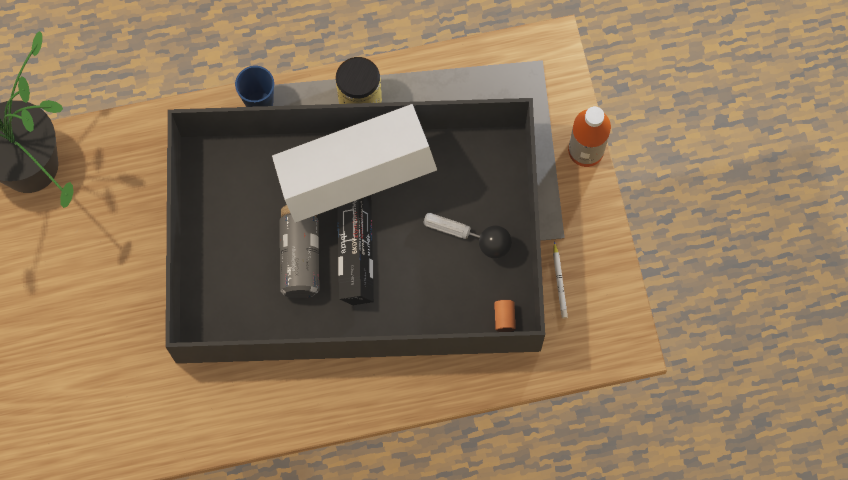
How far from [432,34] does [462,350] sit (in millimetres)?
1367

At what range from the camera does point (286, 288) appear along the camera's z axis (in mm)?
2878

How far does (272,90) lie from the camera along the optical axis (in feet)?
9.642

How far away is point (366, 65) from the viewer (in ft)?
9.619

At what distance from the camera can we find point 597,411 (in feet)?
12.554

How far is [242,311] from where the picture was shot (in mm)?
2924

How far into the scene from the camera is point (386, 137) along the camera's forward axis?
2861 millimetres

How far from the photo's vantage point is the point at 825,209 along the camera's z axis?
395.4 centimetres

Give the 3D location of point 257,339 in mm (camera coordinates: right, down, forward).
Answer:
(-274, 164, 2910)

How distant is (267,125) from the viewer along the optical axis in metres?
2.970

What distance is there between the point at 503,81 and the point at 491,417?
1022mm

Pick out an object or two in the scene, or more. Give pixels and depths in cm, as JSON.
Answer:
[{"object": "cylinder", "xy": [505, 316], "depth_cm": 288.6}, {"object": "box", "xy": [353, 163], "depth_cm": 283.9}]

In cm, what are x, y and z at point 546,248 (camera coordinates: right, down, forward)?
(20.5, 1.4, 295.8)

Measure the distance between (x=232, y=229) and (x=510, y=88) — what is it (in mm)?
534

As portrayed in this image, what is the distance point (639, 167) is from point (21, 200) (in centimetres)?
153.8

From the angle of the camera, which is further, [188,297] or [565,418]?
[565,418]

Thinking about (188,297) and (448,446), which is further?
(448,446)
